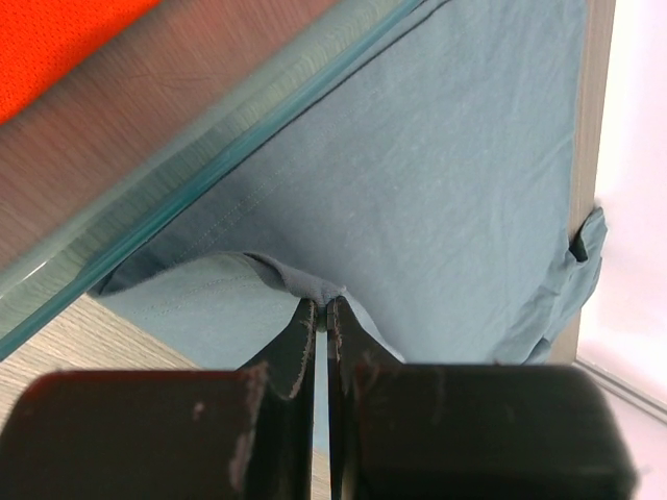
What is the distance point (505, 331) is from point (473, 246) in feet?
0.655

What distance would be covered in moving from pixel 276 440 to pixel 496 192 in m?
0.348

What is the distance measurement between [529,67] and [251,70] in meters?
0.237

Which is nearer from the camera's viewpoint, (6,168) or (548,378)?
(548,378)

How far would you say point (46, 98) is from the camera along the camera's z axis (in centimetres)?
13.4

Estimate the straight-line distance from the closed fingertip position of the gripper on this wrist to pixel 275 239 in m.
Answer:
0.080

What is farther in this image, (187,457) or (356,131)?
(356,131)

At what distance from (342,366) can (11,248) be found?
0.135m

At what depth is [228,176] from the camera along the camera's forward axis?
187 millimetres

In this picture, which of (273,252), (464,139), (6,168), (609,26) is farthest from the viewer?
(609,26)

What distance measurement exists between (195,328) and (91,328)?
4.7 centimetres

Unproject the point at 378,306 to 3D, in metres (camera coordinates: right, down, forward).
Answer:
(0.033, 0.041, 0.308)

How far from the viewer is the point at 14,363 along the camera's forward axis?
6.33 inches

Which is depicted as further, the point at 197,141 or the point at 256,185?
the point at 256,185

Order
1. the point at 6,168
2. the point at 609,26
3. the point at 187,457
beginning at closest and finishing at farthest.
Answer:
the point at 187,457 → the point at 6,168 → the point at 609,26

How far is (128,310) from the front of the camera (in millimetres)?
182

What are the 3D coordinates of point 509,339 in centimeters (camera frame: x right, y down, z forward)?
(22.3, 11.1, 51.9)

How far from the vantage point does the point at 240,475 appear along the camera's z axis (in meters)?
0.029

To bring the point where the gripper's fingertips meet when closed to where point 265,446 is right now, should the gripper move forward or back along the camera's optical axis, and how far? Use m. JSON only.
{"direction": "back", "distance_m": 0.111}

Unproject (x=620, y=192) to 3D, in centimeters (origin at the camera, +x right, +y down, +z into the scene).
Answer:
(35.8, -7.5, 50.6)

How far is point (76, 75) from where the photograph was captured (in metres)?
0.136

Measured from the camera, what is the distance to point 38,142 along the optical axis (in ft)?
0.451

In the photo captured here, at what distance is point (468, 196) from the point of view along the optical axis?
326 mm

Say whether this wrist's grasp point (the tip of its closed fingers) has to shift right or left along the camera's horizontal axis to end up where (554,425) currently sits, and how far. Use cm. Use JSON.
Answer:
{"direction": "right", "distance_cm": 2.1}

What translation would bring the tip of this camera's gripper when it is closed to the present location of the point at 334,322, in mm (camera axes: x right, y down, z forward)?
(3, 1, -35)

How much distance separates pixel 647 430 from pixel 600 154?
0.644 m

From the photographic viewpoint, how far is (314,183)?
0.222m
